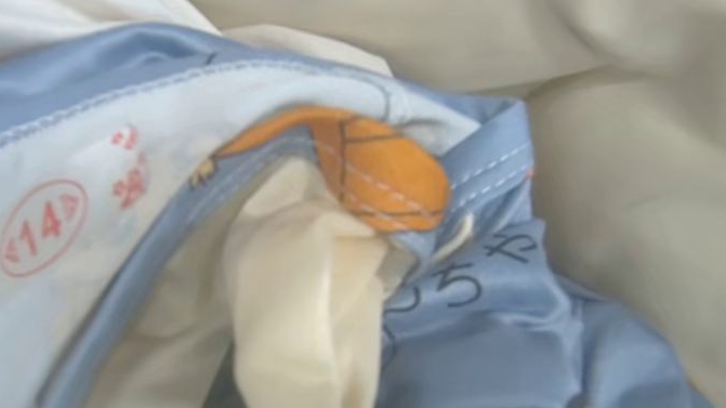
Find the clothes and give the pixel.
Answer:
[309, 299]

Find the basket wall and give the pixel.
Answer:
(698, 159)

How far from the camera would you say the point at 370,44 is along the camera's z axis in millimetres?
127

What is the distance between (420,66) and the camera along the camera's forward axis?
0.433ft

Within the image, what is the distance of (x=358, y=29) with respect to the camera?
0.125m

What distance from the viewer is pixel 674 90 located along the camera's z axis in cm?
12.2
